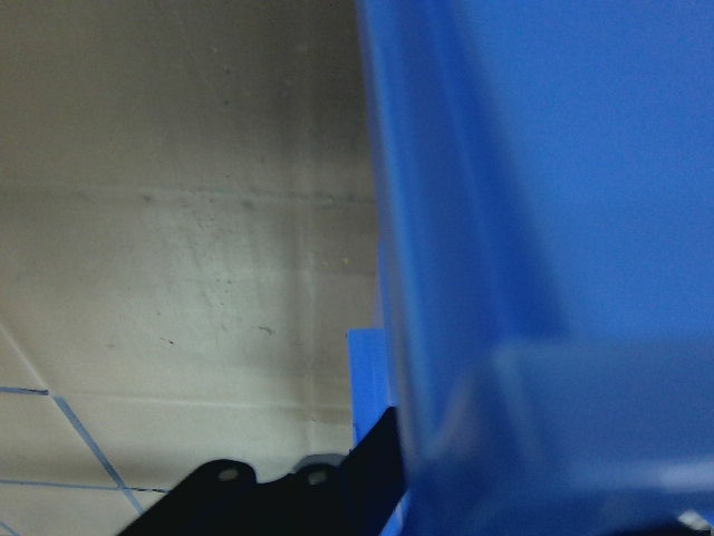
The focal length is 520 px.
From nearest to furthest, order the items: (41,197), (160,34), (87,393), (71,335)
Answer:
1. (160,34)
2. (41,197)
3. (71,335)
4. (87,393)

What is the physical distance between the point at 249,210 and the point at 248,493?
226 millimetres

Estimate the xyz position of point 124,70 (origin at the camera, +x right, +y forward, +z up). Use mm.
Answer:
(-116, 252, 97)

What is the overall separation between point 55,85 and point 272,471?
452mm

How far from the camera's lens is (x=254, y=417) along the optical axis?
0.488 meters

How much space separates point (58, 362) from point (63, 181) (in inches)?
7.87

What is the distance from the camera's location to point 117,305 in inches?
14.85

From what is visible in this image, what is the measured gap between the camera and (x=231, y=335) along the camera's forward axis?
40.0cm

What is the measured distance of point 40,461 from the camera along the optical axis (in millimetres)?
570

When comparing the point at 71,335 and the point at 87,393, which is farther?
the point at 87,393

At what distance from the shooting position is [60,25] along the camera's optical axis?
23.7 centimetres

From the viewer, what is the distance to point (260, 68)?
0.251m

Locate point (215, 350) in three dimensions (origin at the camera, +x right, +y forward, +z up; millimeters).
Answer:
(-117, 413, -65)

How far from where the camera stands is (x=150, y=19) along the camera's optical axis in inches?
9.26

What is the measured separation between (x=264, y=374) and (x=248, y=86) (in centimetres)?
25.6

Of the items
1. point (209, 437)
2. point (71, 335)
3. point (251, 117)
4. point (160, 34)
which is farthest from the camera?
point (209, 437)

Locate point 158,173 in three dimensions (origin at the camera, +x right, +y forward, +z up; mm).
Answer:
(-116, 295, 54)

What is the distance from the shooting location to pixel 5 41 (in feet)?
0.798

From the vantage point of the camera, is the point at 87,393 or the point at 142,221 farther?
the point at 87,393

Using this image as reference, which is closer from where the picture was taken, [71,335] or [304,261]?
[304,261]

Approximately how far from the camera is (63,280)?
0.360 meters

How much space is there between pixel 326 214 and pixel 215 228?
7.1 cm

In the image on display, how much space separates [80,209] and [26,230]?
0.045 meters
